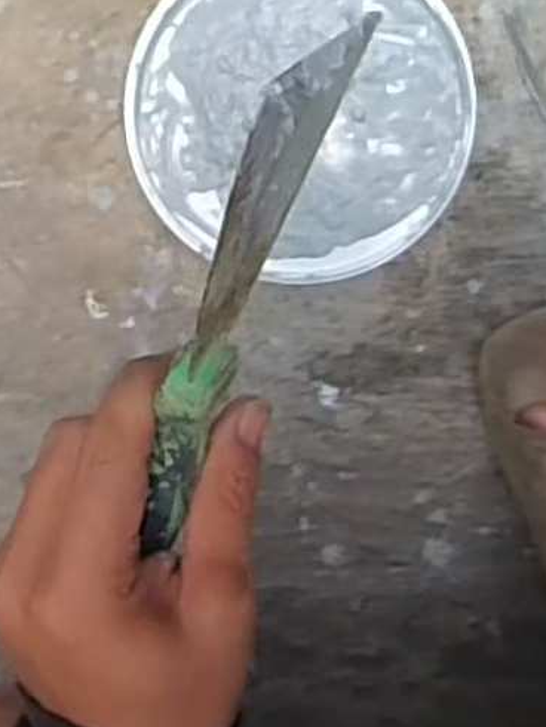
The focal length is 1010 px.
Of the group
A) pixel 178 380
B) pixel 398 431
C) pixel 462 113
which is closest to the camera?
pixel 178 380

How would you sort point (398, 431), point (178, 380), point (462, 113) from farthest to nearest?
point (398, 431) → point (462, 113) → point (178, 380)

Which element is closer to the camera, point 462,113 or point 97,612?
point 97,612

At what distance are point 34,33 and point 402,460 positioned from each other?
30.7 cm

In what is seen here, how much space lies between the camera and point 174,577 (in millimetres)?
295

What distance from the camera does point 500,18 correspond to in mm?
504

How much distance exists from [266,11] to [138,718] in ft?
1.129

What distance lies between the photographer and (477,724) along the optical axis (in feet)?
2.064

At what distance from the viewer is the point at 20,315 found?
0.553 m

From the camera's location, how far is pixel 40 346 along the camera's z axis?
1.835 ft

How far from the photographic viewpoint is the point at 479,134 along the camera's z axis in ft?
1.717

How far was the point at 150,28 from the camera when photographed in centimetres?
49.5

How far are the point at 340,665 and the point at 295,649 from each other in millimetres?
30

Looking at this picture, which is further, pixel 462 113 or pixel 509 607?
pixel 509 607

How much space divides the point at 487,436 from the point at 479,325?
6.3 cm

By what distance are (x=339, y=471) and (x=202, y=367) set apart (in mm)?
322

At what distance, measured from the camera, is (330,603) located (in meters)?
0.606

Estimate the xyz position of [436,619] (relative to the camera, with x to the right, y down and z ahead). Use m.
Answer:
(0.093, 0.144, 0.608)

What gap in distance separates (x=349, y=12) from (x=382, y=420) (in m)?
0.223

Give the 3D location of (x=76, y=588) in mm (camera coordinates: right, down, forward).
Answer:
(-52, 58, 275)

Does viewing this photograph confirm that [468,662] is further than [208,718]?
Yes

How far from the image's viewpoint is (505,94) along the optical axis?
51.8cm

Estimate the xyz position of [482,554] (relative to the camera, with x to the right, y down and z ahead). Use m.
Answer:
(0.119, 0.106, 0.599)
